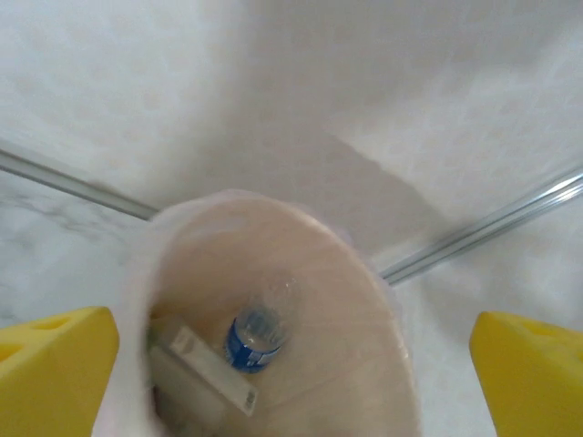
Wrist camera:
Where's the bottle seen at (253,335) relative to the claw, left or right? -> left
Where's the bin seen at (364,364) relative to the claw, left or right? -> right
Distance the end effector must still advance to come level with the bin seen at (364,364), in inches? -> 6.9 inches
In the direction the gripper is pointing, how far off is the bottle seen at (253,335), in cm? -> 22.4 centimetres
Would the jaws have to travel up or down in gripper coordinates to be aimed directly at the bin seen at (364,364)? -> down
